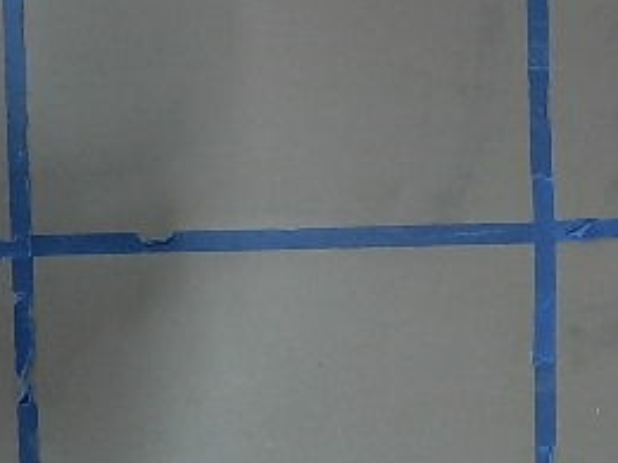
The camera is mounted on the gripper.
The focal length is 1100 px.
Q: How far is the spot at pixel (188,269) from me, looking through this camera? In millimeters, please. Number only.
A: 520
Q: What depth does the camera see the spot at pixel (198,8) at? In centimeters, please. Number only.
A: 51.2
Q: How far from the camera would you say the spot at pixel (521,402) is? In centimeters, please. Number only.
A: 51.3
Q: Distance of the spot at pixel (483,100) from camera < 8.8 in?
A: nope
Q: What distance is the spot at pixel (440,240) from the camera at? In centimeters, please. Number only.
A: 51.1
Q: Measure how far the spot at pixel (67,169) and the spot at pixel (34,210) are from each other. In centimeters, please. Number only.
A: 2.4
